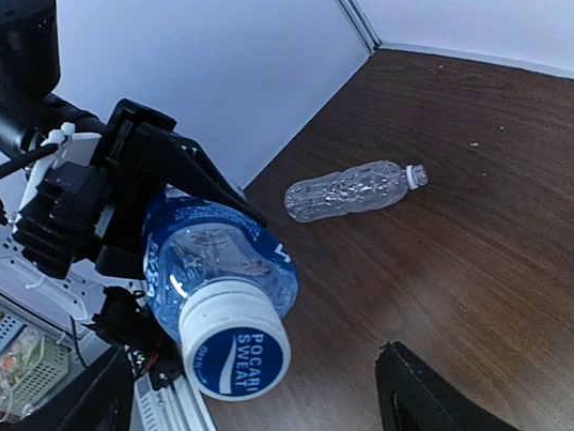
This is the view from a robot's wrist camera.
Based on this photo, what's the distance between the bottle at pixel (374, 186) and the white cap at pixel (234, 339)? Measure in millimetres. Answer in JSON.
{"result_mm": 411}
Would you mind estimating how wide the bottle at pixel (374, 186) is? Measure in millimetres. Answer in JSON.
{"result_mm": 61}
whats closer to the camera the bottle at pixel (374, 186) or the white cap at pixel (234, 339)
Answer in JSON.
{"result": "white cap"}
